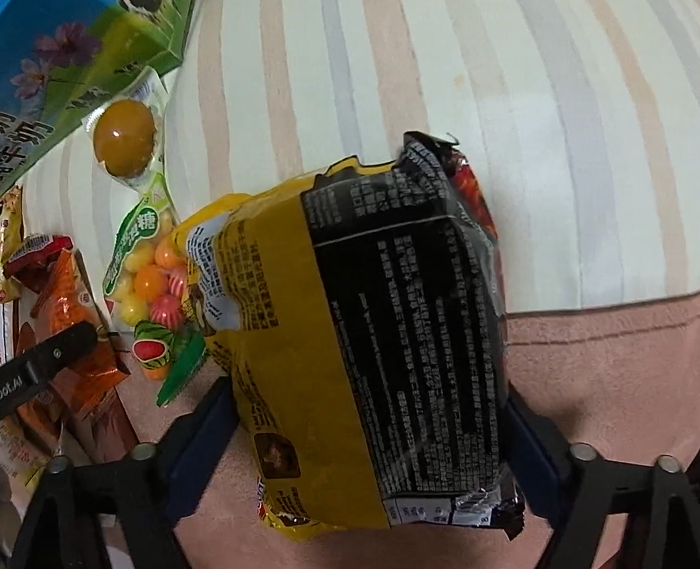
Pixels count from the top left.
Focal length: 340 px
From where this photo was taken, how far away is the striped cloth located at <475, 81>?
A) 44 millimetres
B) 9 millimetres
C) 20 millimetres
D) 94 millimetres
D
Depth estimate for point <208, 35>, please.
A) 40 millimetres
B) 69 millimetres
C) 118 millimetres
C
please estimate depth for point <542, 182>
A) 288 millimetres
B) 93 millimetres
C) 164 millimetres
B
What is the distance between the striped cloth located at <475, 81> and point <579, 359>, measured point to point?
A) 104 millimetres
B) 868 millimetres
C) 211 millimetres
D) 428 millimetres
A
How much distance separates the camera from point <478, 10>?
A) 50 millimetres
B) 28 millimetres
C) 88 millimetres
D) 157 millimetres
C
